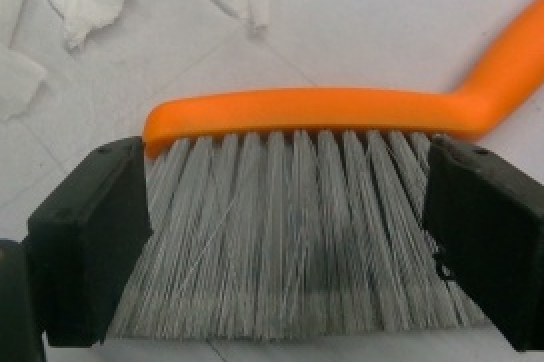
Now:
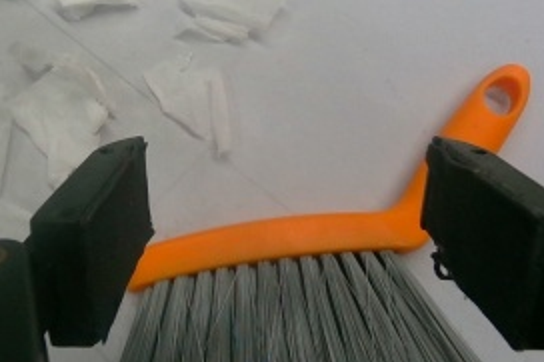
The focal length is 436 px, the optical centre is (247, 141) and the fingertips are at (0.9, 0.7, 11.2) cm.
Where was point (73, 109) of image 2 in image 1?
out of view
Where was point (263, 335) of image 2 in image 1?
[295, 209]
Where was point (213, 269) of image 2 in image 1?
[242, 132]
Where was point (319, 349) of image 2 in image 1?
[358, 229]
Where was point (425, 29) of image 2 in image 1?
out of view
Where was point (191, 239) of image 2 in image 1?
[219, 99]
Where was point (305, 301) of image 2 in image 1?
[345, 179]
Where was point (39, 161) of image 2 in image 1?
[54, 21]
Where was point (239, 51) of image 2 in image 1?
out of view
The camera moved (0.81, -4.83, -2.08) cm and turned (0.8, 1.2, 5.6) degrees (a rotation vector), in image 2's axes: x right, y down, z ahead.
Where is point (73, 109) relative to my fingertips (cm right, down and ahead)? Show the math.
Match in image 1: out of view, so can't triangulate
Estimated depth ≈ 20.3 cm
Right of the camera = (x - centre x) · depth / focal length = (73 - 247) · 20.3 / 436 = -8.1 cm
Down from the camera = (y - centre y) · depth / focal length = (109 - 141) · 20.3 / 436 = -1.5 cm
Offset = (right, down, depth) - fingertips = (-8.1, -1.5, 20.3) - (0.9, 0.7, 11.2) = (-9.0, -2.2, 9.1) cm
Would the fingertips close on that exact spot? no
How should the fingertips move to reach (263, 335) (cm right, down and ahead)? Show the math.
Match in image 1: (295, 209)
Lens distortion: small
Corrected for the turn = (295, 209) rotated by (-0.8, -1.2, -5.6) degrees = (293, 211)
Shift in y = 211 - 335 = -124 px
Pixels from centre = 211 - 141 = 70 px
Depth = (focal length · move down - pixels from centre · move ahead) / shift = (436 · (-4.83) - 70 · (-2.08)) / (-124) = (-2105.88 - (-145.6)) / (-124) = -1960.28 / (-124) = 15.8 cm
Right of the camera = (x - centre x) · depth / focal length = (263 - 247) · 15.8 / 436 = 0.6 cm
Down from the camera = (y - centre y) · depth / focal length = (335 - 141) · 15.8 / 436 = 7.0 cm
Offset = (right, down, depth) - fingertips = (0.6, 7.0, 15.8) - (0.9, 0.7, 11.2) = (-0.3, 6.3, 4.6) cm
Would the fingertips close on that exact spot? no
